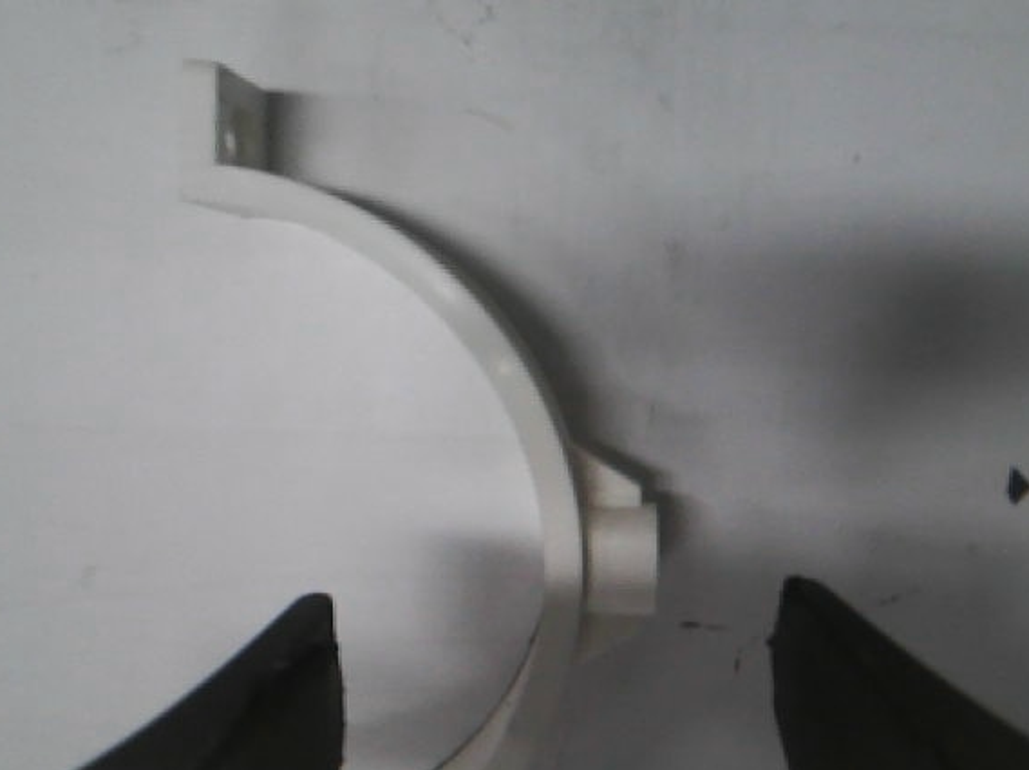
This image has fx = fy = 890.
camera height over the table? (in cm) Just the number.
15.4

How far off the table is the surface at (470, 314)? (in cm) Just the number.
2.0

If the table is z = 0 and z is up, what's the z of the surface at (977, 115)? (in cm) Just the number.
0.0

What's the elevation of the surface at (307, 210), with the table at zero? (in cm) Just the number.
2.1

